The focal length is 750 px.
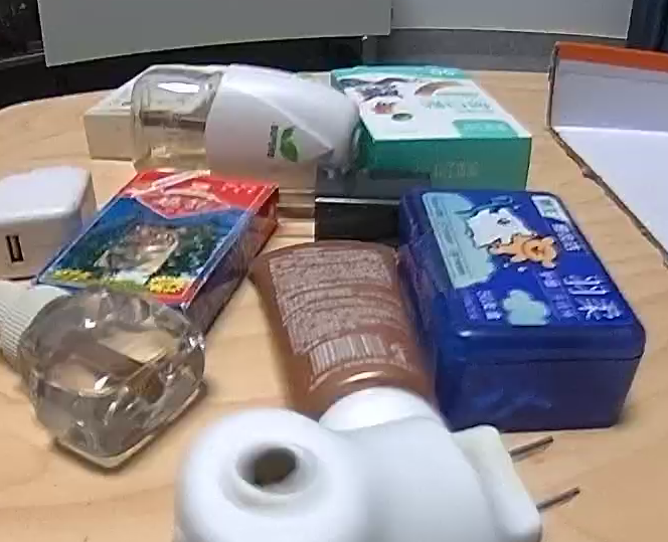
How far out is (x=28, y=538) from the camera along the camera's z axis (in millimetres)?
144

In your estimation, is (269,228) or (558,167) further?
(558,167)

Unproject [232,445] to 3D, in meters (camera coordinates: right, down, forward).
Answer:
(-0.014, 0.024, 0.103)

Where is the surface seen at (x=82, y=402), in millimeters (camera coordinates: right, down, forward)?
(-55, 27, 156)

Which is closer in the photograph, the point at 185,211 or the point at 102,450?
the point at 102,450

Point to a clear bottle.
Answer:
[115,374]

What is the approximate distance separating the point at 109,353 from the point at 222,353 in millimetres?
39

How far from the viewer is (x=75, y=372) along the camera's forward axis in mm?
160

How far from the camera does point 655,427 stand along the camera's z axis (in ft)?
0.582

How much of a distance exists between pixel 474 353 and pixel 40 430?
10.5cm

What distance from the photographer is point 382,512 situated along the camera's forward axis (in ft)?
0.331

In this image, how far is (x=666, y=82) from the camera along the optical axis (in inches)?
13.51

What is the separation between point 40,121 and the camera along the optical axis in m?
0.339

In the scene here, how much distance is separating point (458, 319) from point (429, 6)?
174.2cm

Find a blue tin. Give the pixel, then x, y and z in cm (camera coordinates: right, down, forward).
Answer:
(522,314), at (4.1, 0.9, 16.2)

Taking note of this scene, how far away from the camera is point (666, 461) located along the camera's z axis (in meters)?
0.169

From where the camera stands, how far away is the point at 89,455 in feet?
0.525

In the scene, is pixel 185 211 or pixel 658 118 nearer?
pixel 185 211

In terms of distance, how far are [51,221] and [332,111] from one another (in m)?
0.096
